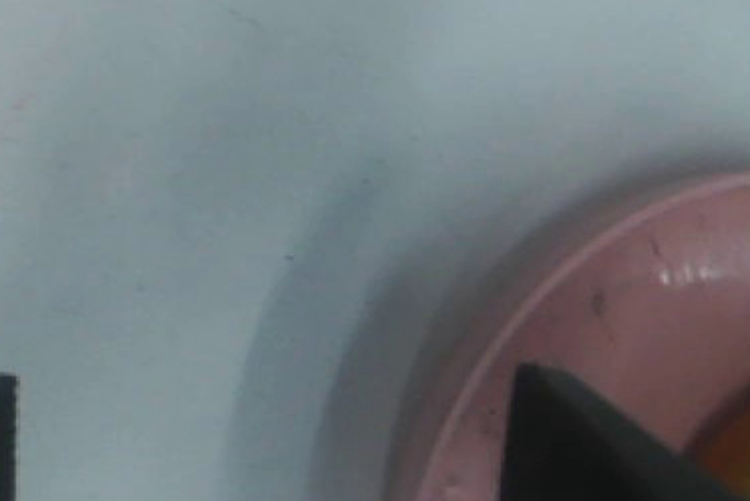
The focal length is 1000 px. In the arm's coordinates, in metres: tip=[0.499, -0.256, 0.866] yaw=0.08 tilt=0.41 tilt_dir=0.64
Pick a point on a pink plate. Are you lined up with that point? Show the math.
Pink plate: at (714, 282)
Going straight down, the gripper lands at: (82, 254)
Offset right in the picture ≈ 0.164 m
Offset up in the picture ≈ -0.016 m
Picture right, in the arm's axes = (cos(yaw), sin(yaw)) = (cos(0.08), sin(0.08)) = (0.997, 0.080)
Picture up, in the arm's axes = (-sin(yaw), cos(yaw)) = (-0.080, 0.997)
Move = offset right * picture right + offset up * picture up = 0.164 * (0.997, 0.080) + (-0.016) * (-0.080, 0.997) = (0.165, -0.003) m
Target = tip + move = (0.499, -0.256) + (0.165, -0.003) = (0.664, -0.259) m
Distance to move = sqrt(0.165^2 + (-0.003)^2) = 0.165 m
Lined up (within 0.02 m)? 0.165 >= 0.02, so no
